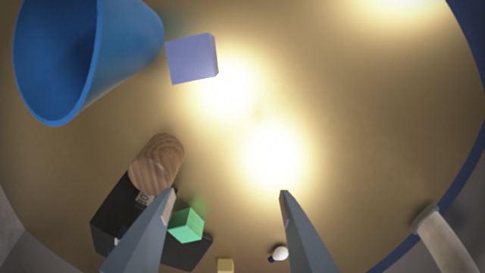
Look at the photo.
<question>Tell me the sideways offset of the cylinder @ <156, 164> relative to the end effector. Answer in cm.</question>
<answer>left 5.2 cm</answer>
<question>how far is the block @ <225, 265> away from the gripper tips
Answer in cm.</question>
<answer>21.3 cm</answer>
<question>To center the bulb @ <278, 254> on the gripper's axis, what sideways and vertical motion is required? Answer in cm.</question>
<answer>right 6.5 cm; down 16.9 cm</answer>
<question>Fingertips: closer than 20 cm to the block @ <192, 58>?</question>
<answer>yes</answer>
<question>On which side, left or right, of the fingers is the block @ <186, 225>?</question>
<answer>left</answer>
